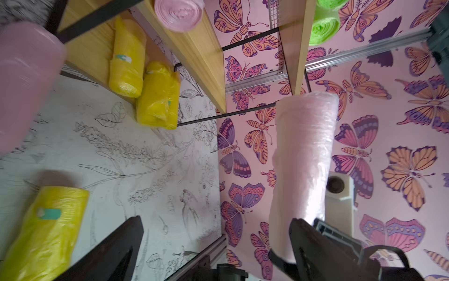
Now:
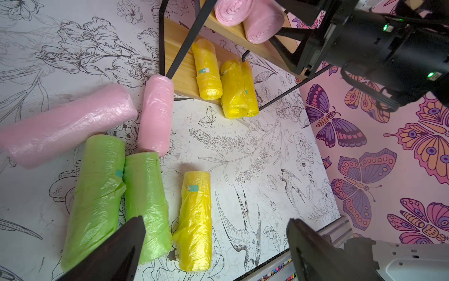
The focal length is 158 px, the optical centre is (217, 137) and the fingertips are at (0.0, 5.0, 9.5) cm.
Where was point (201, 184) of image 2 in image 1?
[69, 209]
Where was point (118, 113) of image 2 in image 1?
out of view
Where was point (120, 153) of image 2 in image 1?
out of view
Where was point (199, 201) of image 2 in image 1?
[55, 235]
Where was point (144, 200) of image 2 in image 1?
out of view
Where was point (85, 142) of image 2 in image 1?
out of view
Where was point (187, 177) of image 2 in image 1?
[45, 195]
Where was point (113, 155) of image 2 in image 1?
out of view
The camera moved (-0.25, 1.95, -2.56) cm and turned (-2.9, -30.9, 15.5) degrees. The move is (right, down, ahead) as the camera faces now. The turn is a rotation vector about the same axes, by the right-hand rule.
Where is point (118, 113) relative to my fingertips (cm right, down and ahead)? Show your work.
In image 1: out of view, so can't triangulate
Estimated depth ≈ 23.7 cm
Right of the camera = (x - centre x) · depth / focal length = (118 - 217) · 23.7 / 158 = -14.8 cm
Down from the camera = (y - centre y) · depth / focal length = (113 - 137) · 23.7 / 158 = -3.6 cm
From the fingertips = (right, down, depth) - fingertips = (-14.8, -3.6, 23.7) - (0.0, 5.0, 9.5) = (-14.8, -8.6, 14.2) cm
Between the fingers? no
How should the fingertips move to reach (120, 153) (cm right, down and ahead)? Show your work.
In image 1: out of view, so can't triangulate
Estimated depth ≈ 22.1 cm
Right of the camera ≈ -13.5 cm
Down from the camera ≈ 2.0 cm
From the fingertips = (right, down, depth) - fingertips = (-13.5, 2.0, 22.1) - (0.0, 5.0, 9.5) = (-13.5, -3.0, 12.6) cm
Between the fingers? no
